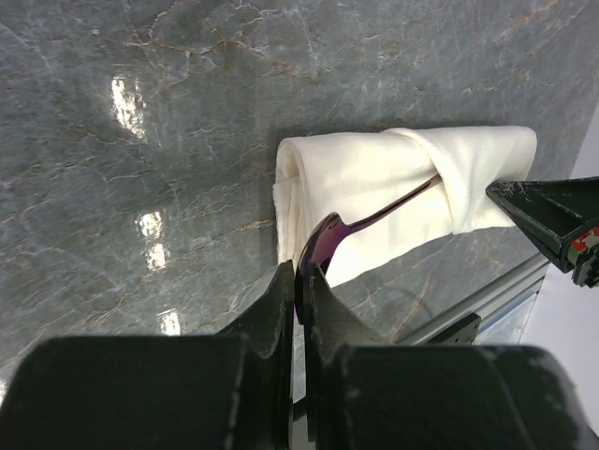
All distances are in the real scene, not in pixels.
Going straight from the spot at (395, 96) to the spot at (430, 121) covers 4.4cm.
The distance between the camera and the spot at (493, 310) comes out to 48.7cm.
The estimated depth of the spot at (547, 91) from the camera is 33.7cm.
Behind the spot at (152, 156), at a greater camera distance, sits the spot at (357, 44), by 3.9cm.
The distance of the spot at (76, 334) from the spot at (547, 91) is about 40.9cm.
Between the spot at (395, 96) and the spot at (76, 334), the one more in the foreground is the spot at (76, 334).
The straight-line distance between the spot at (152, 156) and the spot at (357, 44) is 11.9cm.
